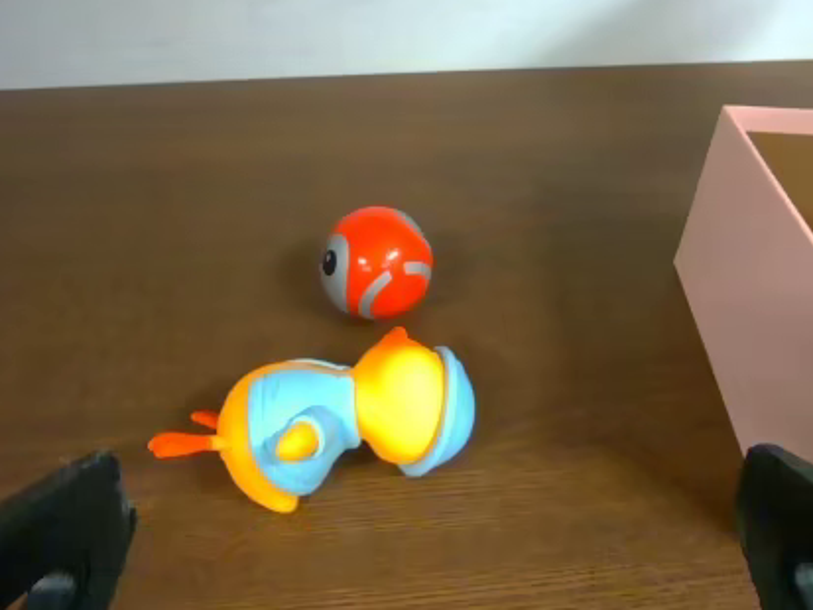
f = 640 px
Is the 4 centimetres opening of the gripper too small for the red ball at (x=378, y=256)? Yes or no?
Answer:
yes
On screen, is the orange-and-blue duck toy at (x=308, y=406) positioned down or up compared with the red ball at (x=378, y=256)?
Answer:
down
